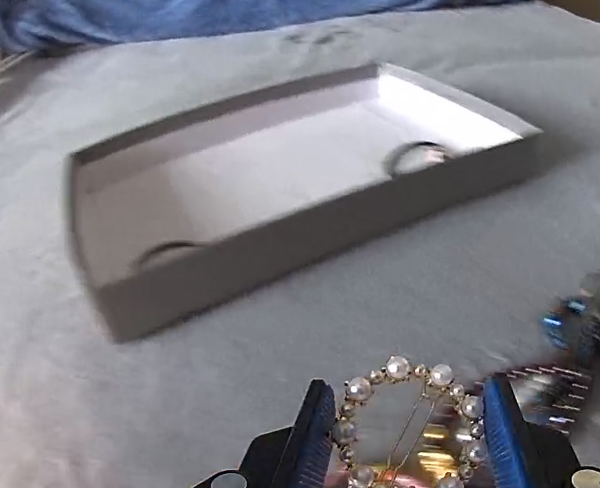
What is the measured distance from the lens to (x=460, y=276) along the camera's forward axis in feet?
0.774

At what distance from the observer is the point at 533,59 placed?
58.6 cm

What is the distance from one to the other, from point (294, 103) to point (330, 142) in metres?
0.063

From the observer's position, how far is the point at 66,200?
27.8cm

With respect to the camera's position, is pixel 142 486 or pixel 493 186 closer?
pixel 142 486

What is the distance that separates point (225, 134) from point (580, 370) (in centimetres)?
32.0

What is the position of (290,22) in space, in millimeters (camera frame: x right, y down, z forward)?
(-39, -458, 933)

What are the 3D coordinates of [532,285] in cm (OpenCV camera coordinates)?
(11.7, 2.1, 22.4)

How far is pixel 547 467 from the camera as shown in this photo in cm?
7.1

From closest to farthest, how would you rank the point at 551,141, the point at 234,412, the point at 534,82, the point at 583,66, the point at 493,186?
the point at 234,412 → the point at 493,186 → the point at 551,141 → the point at 534,82 → the point at 583,66

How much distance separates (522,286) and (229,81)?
0.445 m

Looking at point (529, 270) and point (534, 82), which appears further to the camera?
point (534, 82)

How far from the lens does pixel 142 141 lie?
366mm

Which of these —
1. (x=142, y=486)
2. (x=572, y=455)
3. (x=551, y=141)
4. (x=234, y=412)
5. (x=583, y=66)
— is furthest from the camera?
(x=583, y=66)

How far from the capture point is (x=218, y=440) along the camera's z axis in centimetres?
17.7

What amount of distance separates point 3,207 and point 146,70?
0.361 m

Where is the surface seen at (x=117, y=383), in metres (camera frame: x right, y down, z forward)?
(-0.087, 0.062, 0.207)

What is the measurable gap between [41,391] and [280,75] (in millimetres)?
450

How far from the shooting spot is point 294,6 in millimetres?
925

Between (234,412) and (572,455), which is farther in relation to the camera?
(234,412)

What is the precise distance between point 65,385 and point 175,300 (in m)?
0.071

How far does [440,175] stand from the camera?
10.38 inches

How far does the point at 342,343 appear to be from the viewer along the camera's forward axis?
210 mm
